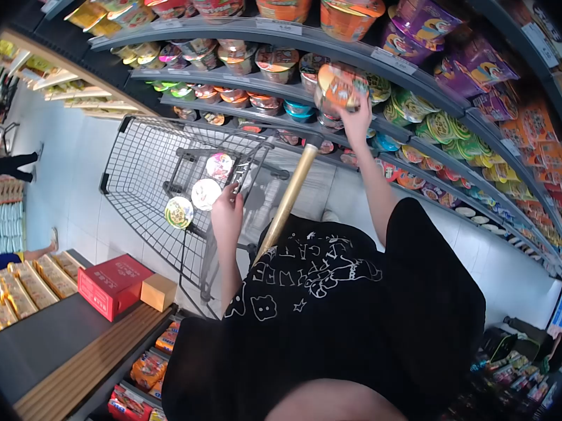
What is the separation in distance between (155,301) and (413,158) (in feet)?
5.765

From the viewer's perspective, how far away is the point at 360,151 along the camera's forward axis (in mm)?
450

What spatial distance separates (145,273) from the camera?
1.342 metres

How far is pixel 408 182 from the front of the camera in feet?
3.973

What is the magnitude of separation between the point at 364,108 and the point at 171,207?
83.0 centimetres

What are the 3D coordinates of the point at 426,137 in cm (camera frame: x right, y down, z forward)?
(51.8, -26.1, 60.9)

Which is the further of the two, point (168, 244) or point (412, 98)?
point (168, 244)

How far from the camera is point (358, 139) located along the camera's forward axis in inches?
17.92

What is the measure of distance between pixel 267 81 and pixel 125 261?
62.37 inches

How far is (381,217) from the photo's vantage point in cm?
42.8

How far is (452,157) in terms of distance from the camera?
64.0 cm

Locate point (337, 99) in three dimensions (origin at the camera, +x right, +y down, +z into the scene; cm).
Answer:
(13.1, -26.0, 44.6)

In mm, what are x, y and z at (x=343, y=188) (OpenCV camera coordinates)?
(412, -149, 1392)

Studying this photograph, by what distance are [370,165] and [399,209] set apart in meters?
0.153

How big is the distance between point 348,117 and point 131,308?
1.559 meters

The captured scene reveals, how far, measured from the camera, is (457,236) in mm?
1496

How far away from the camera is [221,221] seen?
1.294 ft

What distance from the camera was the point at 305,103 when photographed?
726 mm

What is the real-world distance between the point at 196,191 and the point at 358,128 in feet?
2.250
